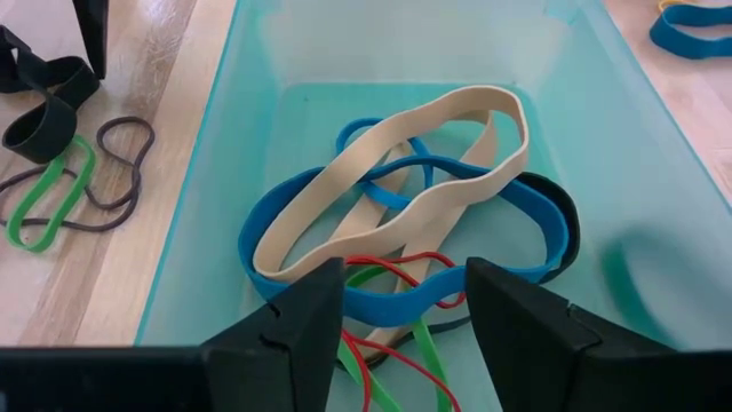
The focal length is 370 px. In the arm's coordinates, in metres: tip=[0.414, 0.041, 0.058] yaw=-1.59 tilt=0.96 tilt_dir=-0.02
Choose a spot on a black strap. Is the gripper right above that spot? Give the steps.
Black strap: pixel (39, 135)
Going straight down, the gripper lands at: (397, 308)
Offset right in the picture ≈ -0.182 m
Offset up in the picture ≈ 0.093 m
Picture right, in the arm's axes = (cos(yaw), sin(yaw)) = (cos(-1.59), sin(-1.59)) = (-0.019, -1.000)
Picture up, in the arm's axes = (-sin(yaw), cos(yaw)) = (1.000, -0.019)
Move = offset right · picture right + offset up · picture up = -0.182 · (-0.019, -1.000) + 0.093 · (1.000, -0.019) = (0.096, 0.180) m
Goal = tip + move = (0.414, 0.041) + (0.096, 0.180) = (0.510, 0.221) m
Distance to move = √(0.096² + 0.180²) = 0.204 m
Lined up (within 0.02 m)? 0.204 ≥ 0.02, so no
